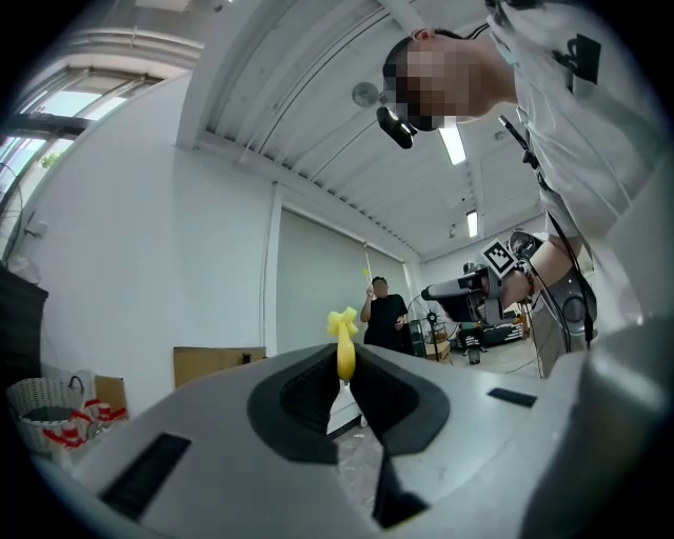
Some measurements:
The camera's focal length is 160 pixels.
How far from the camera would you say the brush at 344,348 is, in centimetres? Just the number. 9
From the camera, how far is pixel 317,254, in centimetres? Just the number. 213
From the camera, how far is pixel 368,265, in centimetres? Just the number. 296
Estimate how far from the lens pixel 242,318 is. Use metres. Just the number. 1.03
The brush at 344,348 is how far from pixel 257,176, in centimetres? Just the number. 206
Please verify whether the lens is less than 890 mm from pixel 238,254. no
